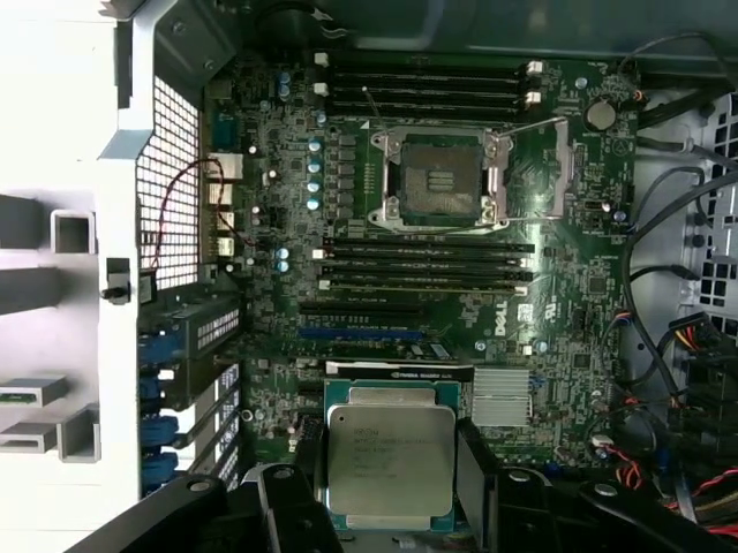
Nearer to camera: the cpu at (391, 457), or the dark square socket at (437, 179)? Tell me briefly. the cpu
Now find how far the point at (512, 176) is from the dark square socket at (437, 179). Tell me briefly. They're about 0.056 m apart.
Between the green motherboard at (575, 287) and the cpu at (391, 457), what's the distance? Tell me briefly. Looks like 0.248 m.
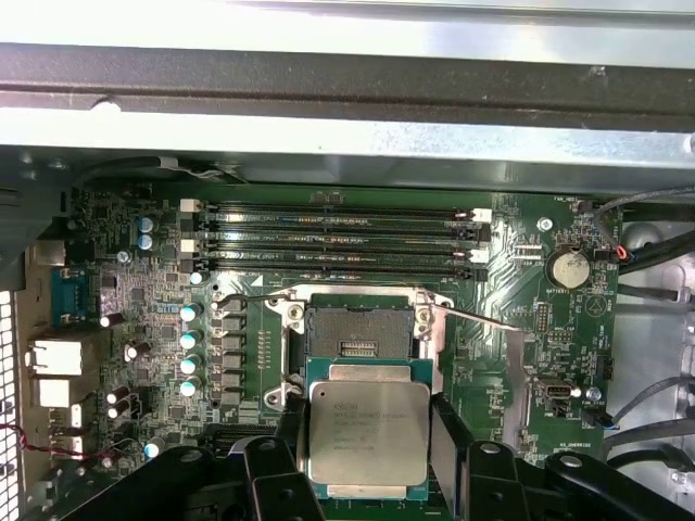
Nearer to camera: the cpu at (366, 431), or the point at (124, 373)? Tell me briefly. the cpu at (366, 431)
Now find how far the open socket at (359, 334) is from the cpu at (366, 431). Tell me briefly. They're about 0.089 m apart.
Between the point at (578, 302) and the point at (124, 373), what's the distance? Tell me briefly. Looks like 0.259 m.
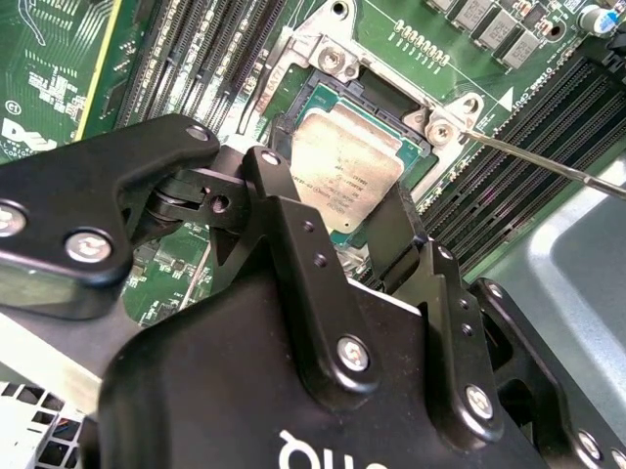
Nearer to camera: the thin steel lever rod at (549, 161), or the dark square socket at (376, 99)? Tell me briefly. the thin steel lever rod
Now find how far the point at (239, 111) is from the thin steel lever rod at (549, 161). Tell me briefly. They're about 0.101 m apart.
Between the cpu at (345, 165) and the point at (444, 239), what's the distance? Tell me briefly. Looks like 0.061 m.
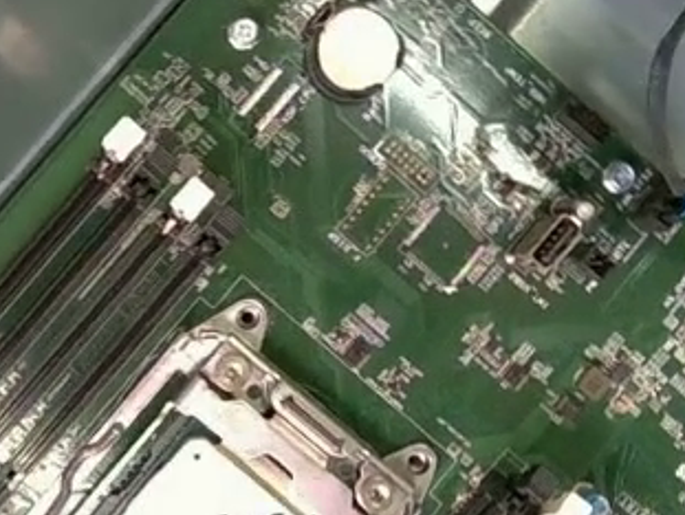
Now find how far the point at (573, 108) is from the point at (137, 355). Tell me briefly. They're about 0.124 m apart.
Between the point at (463, 170) and the point at (1, 344), what's the distance? Tell me briefly. Looks like 0.123 m.
